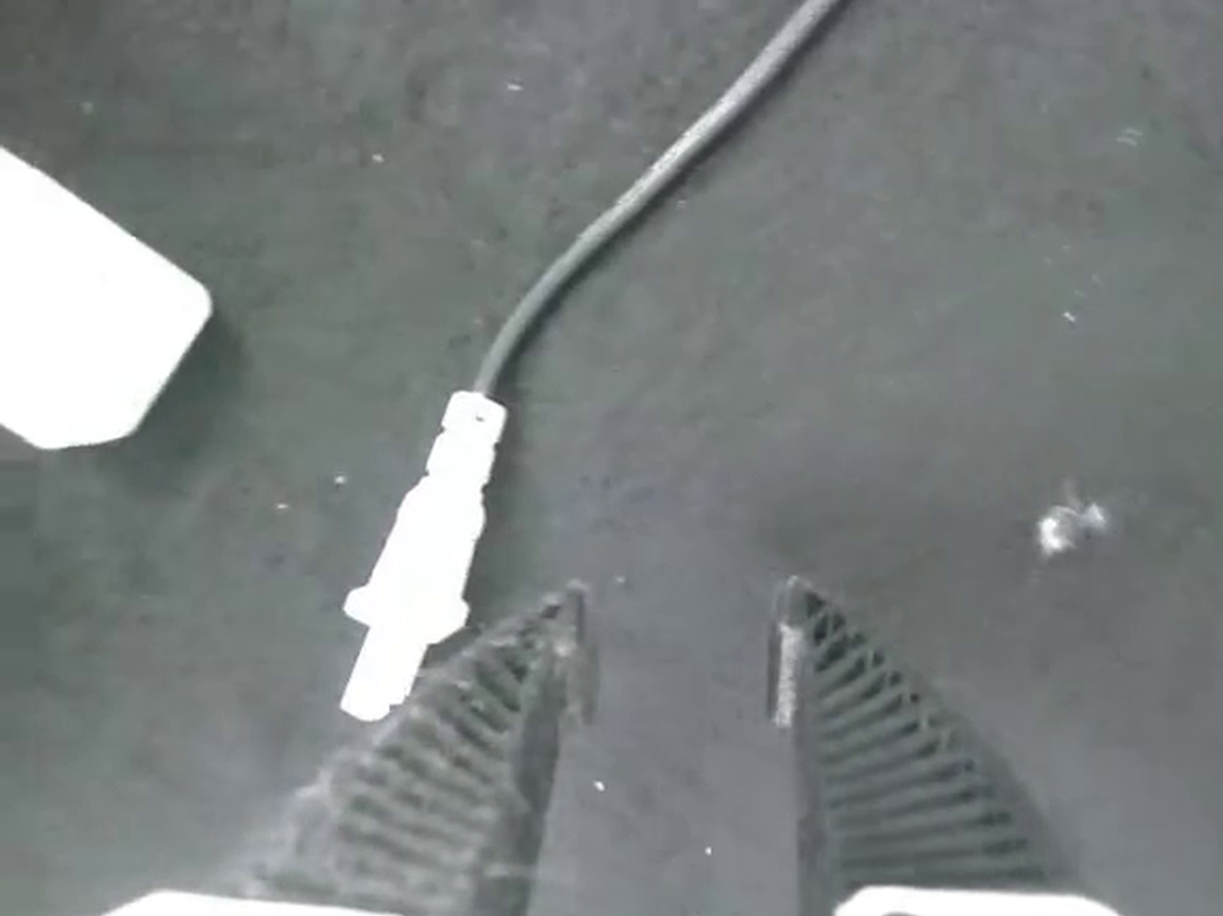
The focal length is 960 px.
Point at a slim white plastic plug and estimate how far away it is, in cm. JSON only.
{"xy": [411, 603], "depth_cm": 15.0}
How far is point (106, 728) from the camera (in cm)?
16.6
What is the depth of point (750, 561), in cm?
16.4
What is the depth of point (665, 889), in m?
0.175
